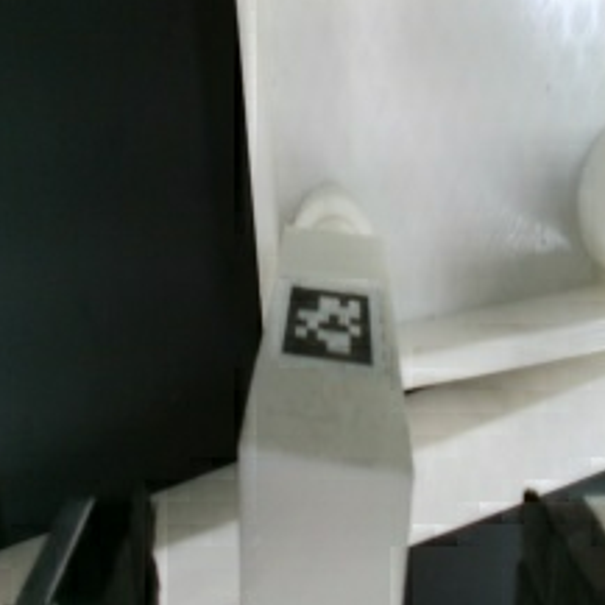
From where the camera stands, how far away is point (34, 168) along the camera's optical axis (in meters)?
0.178

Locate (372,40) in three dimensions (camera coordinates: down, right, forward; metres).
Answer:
(-0.057, 0.027, 0.168)

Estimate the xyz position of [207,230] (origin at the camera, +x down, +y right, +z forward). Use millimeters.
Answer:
(-17, -39, 181)

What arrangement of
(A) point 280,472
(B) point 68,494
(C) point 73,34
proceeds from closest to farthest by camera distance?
(A) point 280,472 → (C) point 73,34 → (B) point 68,494

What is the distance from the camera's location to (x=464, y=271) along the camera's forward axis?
17.9 cm

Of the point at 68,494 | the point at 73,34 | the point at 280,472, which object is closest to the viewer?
the point at 280,472

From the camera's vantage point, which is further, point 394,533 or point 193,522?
point 193,522

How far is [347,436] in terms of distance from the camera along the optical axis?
3.24 inches

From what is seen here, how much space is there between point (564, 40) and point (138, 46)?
16.4 cm

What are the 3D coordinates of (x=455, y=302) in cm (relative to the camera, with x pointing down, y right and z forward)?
(0.0, 6.3, 18.1)

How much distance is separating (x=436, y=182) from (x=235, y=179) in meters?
0.080

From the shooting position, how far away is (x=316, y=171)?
17.4 centimetres

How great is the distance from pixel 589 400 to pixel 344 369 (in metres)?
0.115

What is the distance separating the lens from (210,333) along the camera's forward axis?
186 mm

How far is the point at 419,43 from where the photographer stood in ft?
0.553

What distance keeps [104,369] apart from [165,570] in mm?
56

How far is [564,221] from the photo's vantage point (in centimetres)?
17.7

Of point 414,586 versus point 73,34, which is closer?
point 73,34

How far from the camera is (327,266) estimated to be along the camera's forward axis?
0.121 metres

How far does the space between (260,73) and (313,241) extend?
59 millimetres

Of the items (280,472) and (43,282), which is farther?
(43,282)

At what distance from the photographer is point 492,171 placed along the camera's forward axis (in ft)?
0.572

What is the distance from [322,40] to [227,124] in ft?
0.136
